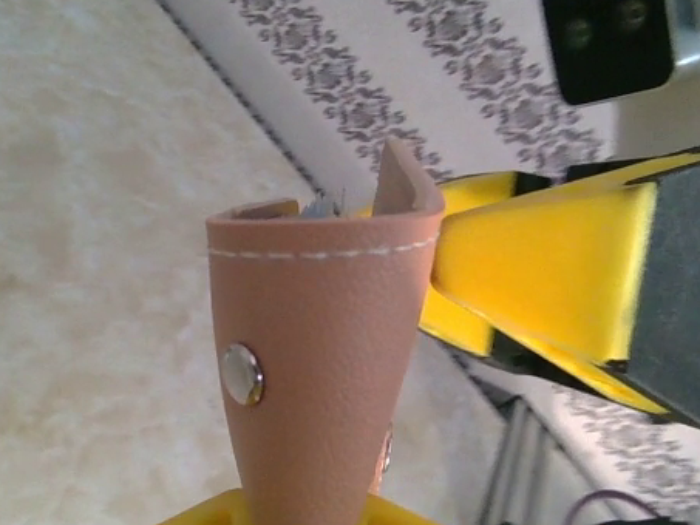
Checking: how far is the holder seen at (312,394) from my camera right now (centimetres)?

6.1 cm

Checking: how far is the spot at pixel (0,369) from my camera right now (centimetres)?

29.7 cm

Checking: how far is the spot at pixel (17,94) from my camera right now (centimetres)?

42.9 cm

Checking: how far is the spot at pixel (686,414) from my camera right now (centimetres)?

12.4 cm

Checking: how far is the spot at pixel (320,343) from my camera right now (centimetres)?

6.0 cm

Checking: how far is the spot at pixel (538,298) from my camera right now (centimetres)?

11.7 cm

